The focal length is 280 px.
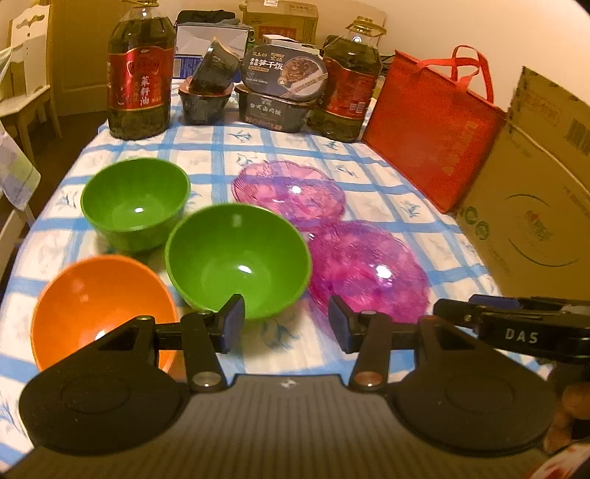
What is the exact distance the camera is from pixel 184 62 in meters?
0.825

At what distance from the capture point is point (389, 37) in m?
1.474

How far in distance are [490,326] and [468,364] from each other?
0.358 ft

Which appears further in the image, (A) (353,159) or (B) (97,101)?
(B) (97,101)

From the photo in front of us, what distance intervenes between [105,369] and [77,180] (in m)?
0.501

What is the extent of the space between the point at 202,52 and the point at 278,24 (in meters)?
0.689

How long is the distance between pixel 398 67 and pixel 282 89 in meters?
0.298

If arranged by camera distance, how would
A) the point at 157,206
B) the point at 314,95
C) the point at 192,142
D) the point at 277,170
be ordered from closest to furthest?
the point at 157,206, the point at 277,170, the point at 192,142, the point at 314,95

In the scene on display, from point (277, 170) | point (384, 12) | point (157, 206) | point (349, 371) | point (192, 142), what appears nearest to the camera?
point (349, 371)

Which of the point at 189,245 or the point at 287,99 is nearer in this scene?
the point at 189,245

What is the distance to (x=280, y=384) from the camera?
0.193ft

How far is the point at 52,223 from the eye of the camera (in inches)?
12.47

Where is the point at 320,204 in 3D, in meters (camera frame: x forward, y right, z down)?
(0.478, 0.057, -0.050)

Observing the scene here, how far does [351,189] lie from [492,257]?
0.340m

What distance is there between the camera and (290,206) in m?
0.462

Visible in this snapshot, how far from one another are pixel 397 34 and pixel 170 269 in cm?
201.7

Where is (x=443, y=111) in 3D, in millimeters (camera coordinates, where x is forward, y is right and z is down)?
(492, 344, -268)

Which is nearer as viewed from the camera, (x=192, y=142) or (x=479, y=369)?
(x=479, y=369)

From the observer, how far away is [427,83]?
0.502 m

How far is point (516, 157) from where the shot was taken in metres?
0.383

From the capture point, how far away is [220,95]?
22.48 inches

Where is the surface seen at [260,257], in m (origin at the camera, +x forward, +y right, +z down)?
(0.333, -0.034, 0.029)

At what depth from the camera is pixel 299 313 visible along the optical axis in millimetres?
322
